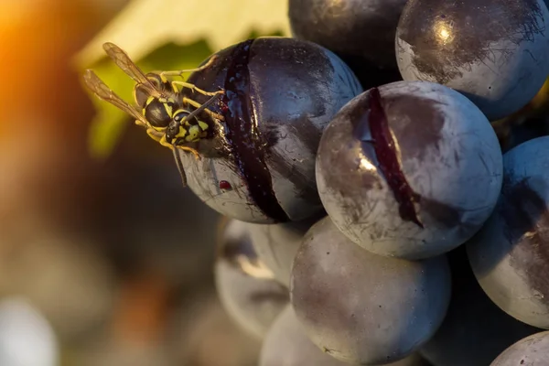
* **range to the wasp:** 99 mm
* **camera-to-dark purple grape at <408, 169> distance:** 85 mm
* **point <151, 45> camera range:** 145 mm
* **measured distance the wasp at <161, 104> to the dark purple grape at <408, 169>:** 29 mm
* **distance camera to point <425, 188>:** 85 mm
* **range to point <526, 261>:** 91 mm
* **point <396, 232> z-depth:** 87 mm
